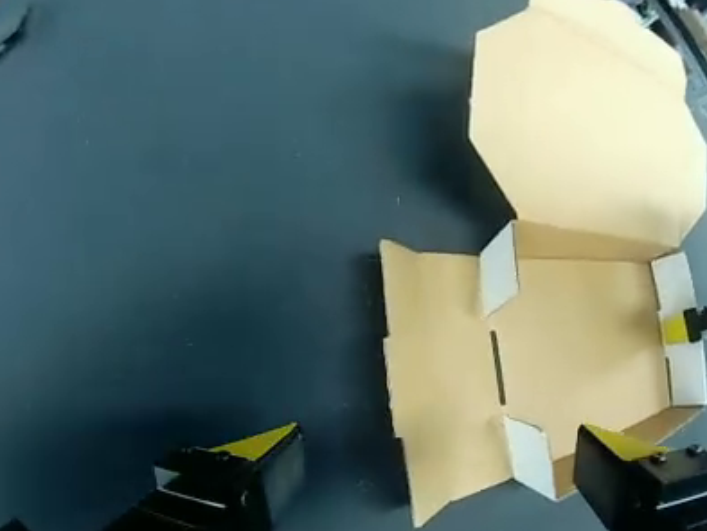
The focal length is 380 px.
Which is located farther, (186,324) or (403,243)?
(403,243)

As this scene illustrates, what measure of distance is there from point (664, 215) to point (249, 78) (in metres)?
0.329

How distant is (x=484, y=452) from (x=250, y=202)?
0.625 ft

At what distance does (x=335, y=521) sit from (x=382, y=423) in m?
0.058

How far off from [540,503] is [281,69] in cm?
33.3

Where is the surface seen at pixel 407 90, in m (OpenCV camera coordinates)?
(0.033, -0.125, 0.249)

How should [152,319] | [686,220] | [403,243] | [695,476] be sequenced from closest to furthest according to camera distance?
1. [695,476]
2. [152,319]
3. [403,243]
4. [686,220]

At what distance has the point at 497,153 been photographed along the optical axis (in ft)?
0.597

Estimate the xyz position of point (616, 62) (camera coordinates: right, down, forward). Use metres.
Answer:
(0.169, -0.150, 0.188)

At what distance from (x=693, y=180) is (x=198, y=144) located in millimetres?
390

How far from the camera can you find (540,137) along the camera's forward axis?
187 millimetres

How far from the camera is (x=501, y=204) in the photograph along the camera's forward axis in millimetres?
240

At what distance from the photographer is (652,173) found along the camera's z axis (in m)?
0.217

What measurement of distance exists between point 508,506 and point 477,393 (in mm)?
78

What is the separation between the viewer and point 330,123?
22.5 cm

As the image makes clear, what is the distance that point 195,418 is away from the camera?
161 millimetres

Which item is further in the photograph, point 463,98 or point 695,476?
point 463,98

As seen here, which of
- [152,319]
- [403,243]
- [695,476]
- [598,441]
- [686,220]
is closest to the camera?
[695,476]

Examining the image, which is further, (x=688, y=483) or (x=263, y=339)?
(x=263, y=339)

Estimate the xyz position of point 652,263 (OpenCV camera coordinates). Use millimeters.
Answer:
(266, -8, 265)

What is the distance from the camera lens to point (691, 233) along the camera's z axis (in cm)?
31.9

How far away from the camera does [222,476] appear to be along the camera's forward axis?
2.95 inches

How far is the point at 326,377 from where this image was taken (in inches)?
7.20
